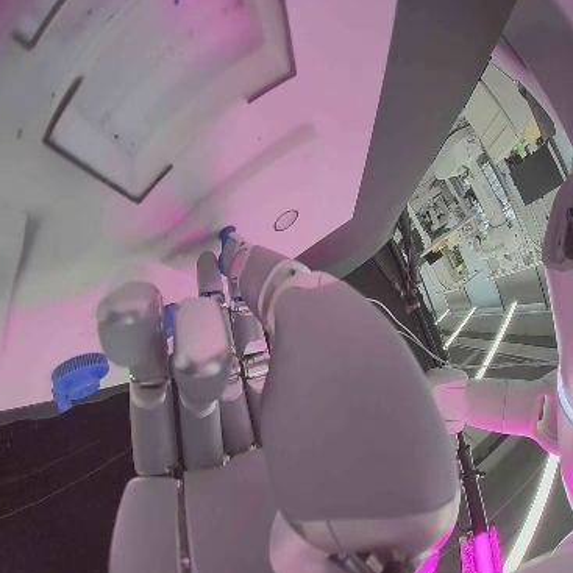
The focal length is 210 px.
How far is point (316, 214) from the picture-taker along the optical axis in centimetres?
20.3

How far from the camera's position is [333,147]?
0.134 metres

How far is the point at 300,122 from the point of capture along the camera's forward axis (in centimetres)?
10.2

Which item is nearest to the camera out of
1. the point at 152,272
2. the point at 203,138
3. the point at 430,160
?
the point at 203,138

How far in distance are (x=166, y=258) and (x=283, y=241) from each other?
11.2 centimetres

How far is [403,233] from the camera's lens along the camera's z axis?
59.7 cm

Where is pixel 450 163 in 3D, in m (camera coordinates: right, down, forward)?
(1.864, -1.211, 1.868)

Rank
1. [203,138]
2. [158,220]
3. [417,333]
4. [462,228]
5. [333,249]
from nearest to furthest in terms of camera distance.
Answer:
[203,138] < [158,220] < [333,249] < [417,333] < [462,228]

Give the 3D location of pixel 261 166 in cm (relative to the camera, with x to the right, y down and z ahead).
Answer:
(-1.4, -5.4, 11.1)

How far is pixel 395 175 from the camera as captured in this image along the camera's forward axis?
232 millimetres

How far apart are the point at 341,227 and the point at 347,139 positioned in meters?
0.147

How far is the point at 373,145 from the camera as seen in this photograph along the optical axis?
157 millimetres

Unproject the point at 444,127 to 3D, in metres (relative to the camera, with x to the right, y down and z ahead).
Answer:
(0.180, -0.156, 0.182)

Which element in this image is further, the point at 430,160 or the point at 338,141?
the point at 430,160

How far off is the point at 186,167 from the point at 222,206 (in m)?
0.036

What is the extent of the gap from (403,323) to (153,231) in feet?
2.369

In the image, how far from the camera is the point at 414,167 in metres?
0.238

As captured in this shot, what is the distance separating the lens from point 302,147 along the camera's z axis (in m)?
0.118

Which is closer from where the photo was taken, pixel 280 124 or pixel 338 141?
pixel 280 124

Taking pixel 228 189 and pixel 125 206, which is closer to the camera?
pixel 125 206

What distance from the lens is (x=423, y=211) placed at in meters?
2.879

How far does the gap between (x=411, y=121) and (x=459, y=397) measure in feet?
1.381

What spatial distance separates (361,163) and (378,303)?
1.821ft
